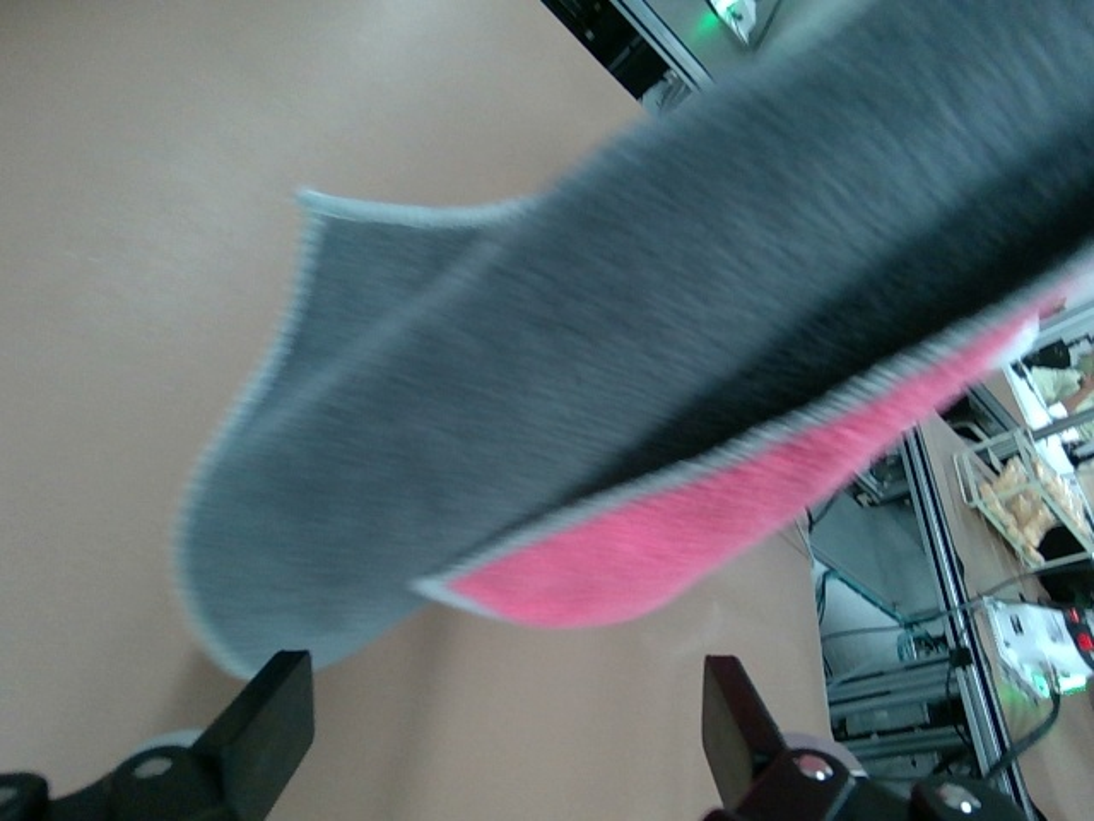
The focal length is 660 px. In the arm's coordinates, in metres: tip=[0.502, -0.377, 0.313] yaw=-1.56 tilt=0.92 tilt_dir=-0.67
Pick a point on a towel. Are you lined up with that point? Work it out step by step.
Towel: pixel (525, 411)
Where the gripper would land if lowered vertically: (179, 773)
Gap right in the picture ≈ -0.036 m, ignoring height (the point only appears right of the landing spot because of the viewpoint)
Gap up in the picture ≈ 0.033 m
Picture right, in the arm's axes = (cos(yaw), sin(yaw)) = (cos(-1.56), sin(-1.56)) = (0.011, -1.000)
Picture up, in the arm's axes = (-sin(yaw), cos(yaw)) = (1.000, 0.011)
Move = gap right · picture right + gap up · picture up = -0.036 · (0.011, -1.000) + 0.033 · (1.000, 0.011) = (0.033, 0.036) m
Goal = tip + move = (0.502, -0.377) + (0.033, 0.036) = (0.535, -0.341) m
Distance to move = √(0.033² + 0.036²) = 0.049 m
Lined up (within 0.02 m)? 0.049 ≥ 0.02, so no
